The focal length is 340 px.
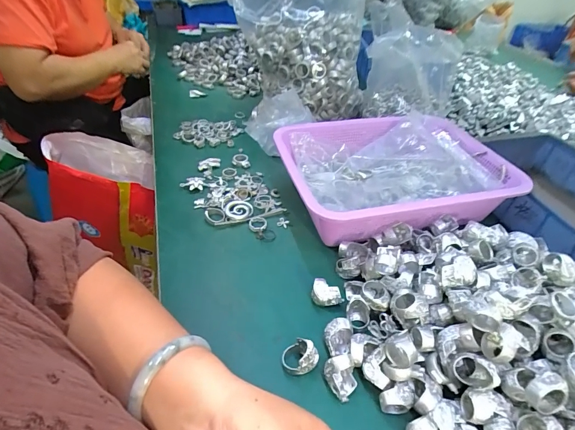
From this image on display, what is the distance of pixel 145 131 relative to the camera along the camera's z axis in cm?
95.0

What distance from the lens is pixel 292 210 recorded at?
0.485 meters

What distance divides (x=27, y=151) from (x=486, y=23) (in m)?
1.390

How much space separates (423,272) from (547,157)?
39.7 cm

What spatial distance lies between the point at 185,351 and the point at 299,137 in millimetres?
360

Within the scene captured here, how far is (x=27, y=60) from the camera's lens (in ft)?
2.158

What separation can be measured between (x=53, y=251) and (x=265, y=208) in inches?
10.78

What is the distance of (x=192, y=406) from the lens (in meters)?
0.210

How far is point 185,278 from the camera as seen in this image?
38.8 centimetres

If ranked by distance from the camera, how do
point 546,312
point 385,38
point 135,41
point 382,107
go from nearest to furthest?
point 546,312 < point 385,38 < point 382,107 < point 135,41

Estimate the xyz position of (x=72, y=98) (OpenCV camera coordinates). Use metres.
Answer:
(-0.515, -0.280, 0.807)

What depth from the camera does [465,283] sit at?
0.998 ft

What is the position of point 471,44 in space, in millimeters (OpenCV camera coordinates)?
(613, -567, 1122)

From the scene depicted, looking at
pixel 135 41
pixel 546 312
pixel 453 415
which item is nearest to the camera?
pixel 453 415

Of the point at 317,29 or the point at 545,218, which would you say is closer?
the point at 545,218

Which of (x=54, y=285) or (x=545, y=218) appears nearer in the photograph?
(x=54, y=285)

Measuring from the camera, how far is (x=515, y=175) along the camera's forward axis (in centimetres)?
44.5

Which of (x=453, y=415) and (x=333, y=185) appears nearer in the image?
(x=453, y=415)

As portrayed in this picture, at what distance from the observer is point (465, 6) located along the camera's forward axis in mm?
1358

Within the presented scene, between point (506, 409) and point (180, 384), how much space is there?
9.68 inches

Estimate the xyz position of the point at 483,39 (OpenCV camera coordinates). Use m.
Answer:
(0.636, -0.571, 1.095)

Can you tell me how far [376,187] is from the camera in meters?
0.457

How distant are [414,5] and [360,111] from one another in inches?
34.60
